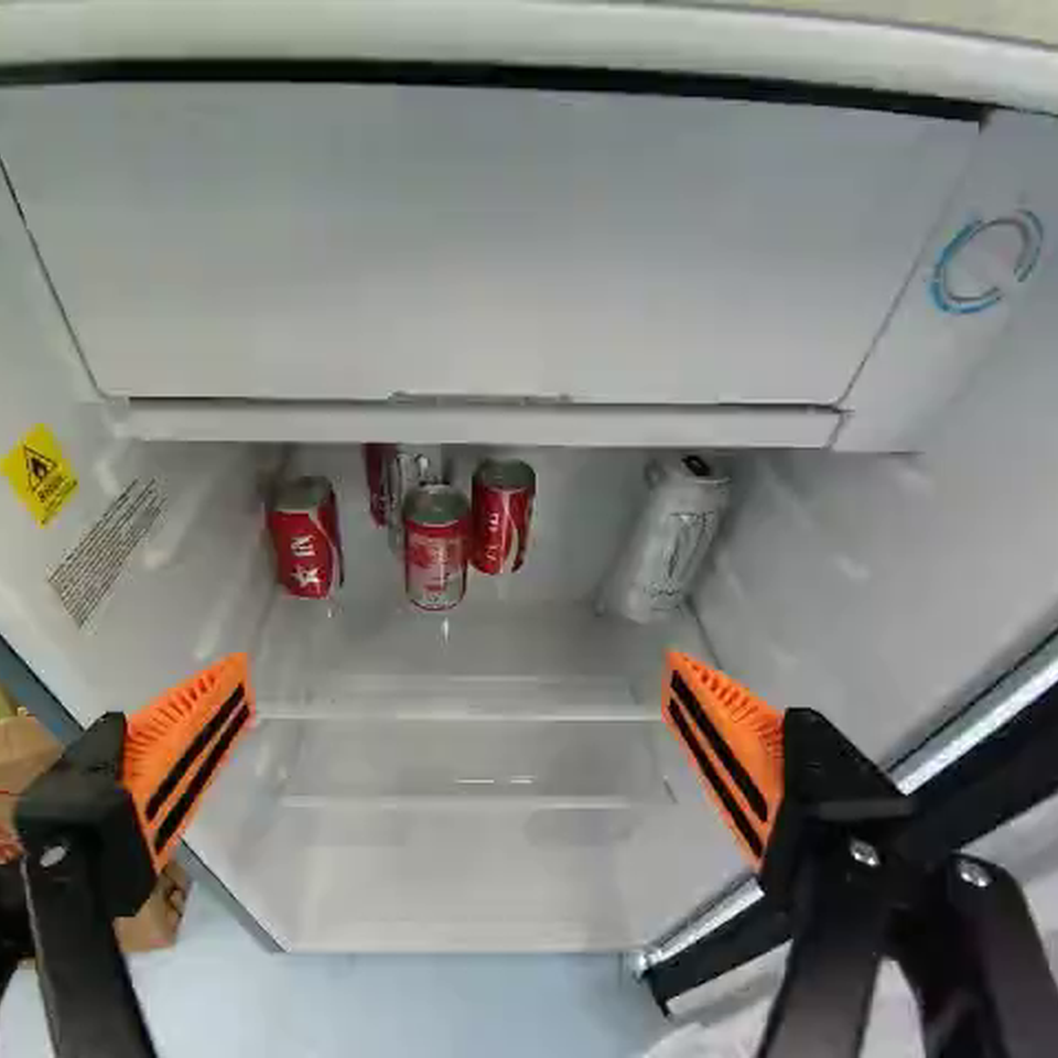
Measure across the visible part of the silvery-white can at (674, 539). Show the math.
Actual span ≈ 6.2 cm
Edges: (633, 524), (709, 553)
Span in pixels = √((709 - 633)² + (553 - 524)²) = 81 px
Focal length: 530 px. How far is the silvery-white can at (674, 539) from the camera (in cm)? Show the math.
Depth = focal length · actual span / span in pixels = 530 · 6.2 / 81 = 40.6 cm
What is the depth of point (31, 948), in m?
0.107
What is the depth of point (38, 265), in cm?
18.7
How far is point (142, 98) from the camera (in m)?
0.155
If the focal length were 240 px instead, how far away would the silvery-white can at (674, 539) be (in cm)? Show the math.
Depth = focal length · actual span / span in pixels = 240 · 6.2 / 81 = 18.4 cm
